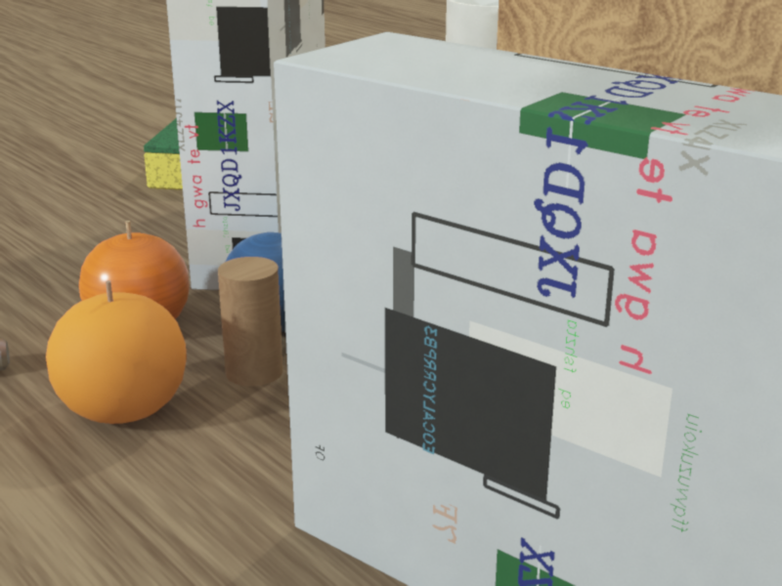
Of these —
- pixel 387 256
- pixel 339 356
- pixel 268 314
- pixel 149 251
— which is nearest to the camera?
pixel 387 256

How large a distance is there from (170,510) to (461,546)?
14.0 centimetres

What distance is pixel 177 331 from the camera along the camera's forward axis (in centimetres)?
51.7

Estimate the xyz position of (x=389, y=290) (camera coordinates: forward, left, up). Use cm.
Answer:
(36.9, 0.1, 0.1)

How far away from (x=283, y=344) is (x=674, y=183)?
0.344 meters

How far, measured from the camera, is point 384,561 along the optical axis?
0.420m

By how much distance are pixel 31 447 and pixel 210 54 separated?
0.778 feet

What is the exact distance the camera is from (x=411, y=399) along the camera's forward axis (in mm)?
380

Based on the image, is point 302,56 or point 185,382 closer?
point 302,56

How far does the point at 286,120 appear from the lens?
0.372 meters

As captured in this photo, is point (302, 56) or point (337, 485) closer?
point (302, 56)

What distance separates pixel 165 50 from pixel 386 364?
0.985 m

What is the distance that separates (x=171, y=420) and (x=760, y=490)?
307mm

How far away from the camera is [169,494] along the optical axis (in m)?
0.471

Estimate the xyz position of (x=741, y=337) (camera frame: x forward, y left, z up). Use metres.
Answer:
(0.292, -0.095, -0.012)

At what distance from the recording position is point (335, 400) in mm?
406

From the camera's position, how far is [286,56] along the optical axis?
64.5cm

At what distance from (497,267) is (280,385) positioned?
0.806 feet

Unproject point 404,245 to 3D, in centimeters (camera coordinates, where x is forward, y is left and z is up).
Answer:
(35.7, -0.4, 1.6)

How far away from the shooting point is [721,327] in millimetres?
294

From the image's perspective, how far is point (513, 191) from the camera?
32.2 centimetres

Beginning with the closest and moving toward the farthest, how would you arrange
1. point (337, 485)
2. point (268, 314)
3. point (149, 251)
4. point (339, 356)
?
point (339, 356)
point (337, 485)
point (268, 314)
point (149, 251)
